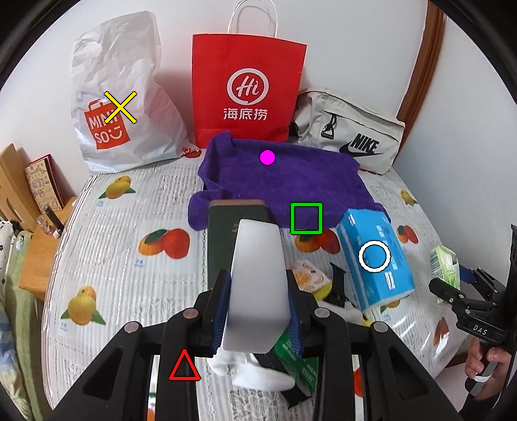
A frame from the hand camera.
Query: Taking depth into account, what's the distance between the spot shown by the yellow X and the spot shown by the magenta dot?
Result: Measured point to point, the spot shown by the yellow X and the spot shown by the magenta dot are 32.7 cm apart.
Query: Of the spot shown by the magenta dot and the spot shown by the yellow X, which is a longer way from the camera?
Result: Between the spot shown by the magenta dot and the spot shown by the yellow X, the greater distance from the camera belongs to the spot shown by the magenta dot.
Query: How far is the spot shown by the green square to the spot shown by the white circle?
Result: Straight-line distance, the spot shown by the green square to the spot shown by the white circle: 12.4 cm.
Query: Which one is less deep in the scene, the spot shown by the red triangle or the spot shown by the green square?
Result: Measured from the camera, the closer of the spot shown by the red triangle and the spot shown by the green square is the spot shown by the red triangle.
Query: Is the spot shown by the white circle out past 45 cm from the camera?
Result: no
